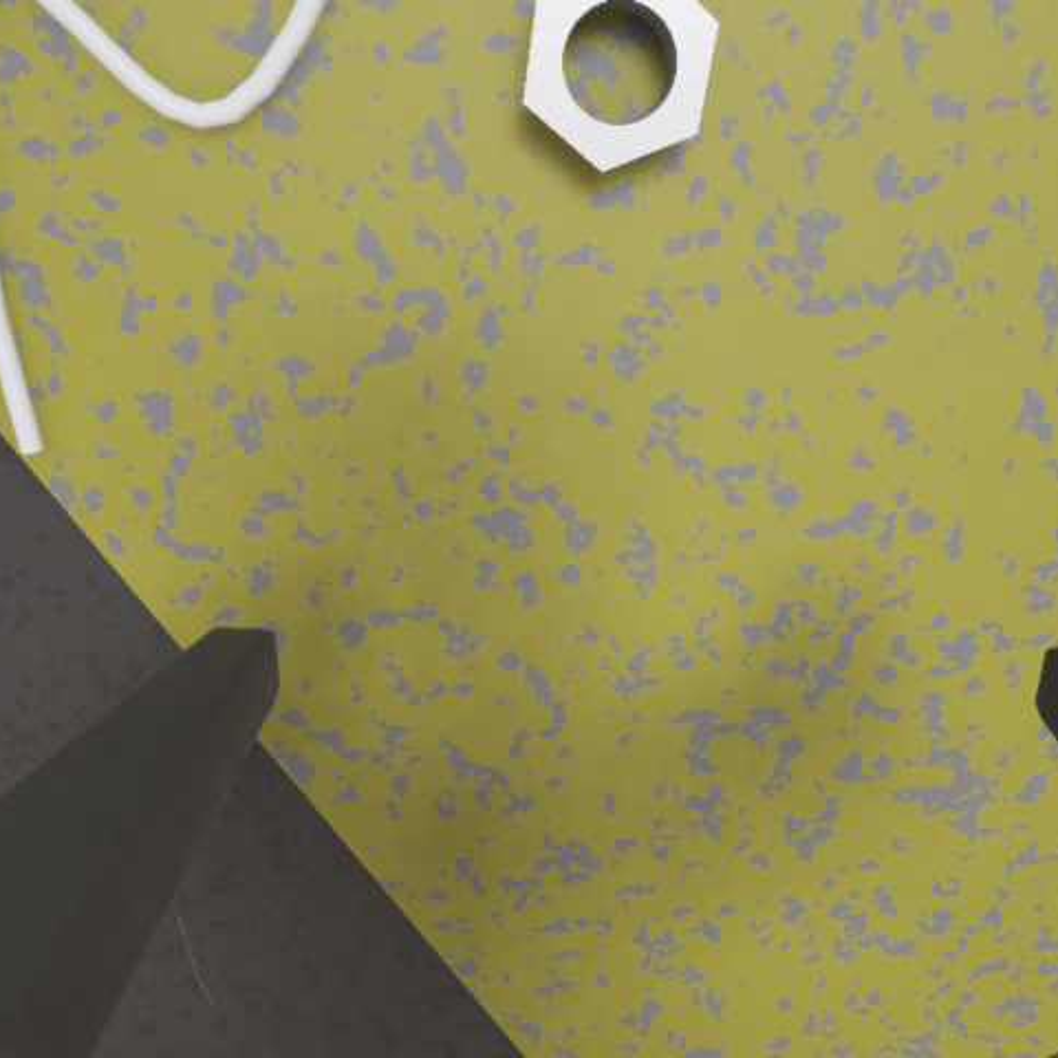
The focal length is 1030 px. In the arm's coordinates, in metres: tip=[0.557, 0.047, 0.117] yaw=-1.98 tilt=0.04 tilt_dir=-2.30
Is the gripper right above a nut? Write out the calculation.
Nut: at (682, 78)
Going straight down, the gripper lands at: (615, 469)
Gap right in the picture ≈ 0.006 m
Gap up in the picture ≈ 0.064 m
Picture right, in the arm's axes = (cos(yaw), sin(yaw)) = (cos(-1.98), sin(-1.98)) = (-0.398, -0.917)
Picture up, in the arm's axes = (-sin(yaw), cos(yaw)) = (0.917, -0.398)
Move = gap right × picture right + gap up × picture up = 0.006 × (-0.398, -0.917) + 0.064 × (0.917, -0.398) = (0.056, -0.031) m
Target = tip + move = (0.557, 0.047) + (0.056, -0.031) = (0.613, 0.016) m
Distance to move = √(0.056² + (-0.031)²) = 0.064 m
Lined up (within 0.02 m)? 0.064 ≥ 0.02, so no
